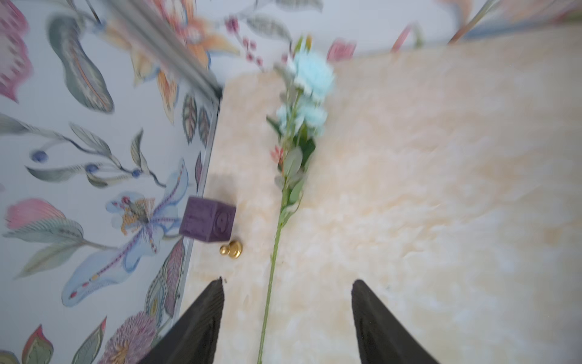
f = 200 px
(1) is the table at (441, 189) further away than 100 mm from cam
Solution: Yes
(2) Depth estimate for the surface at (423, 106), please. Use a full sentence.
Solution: By my estimate, the surface at (423, 106) is 290 mm from the camera.
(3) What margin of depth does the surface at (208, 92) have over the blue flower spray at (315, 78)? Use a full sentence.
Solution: Behind the blue flower spray at (315, 78), at a greater camera distance, sits the surface at (208, 92), by 188 mm.
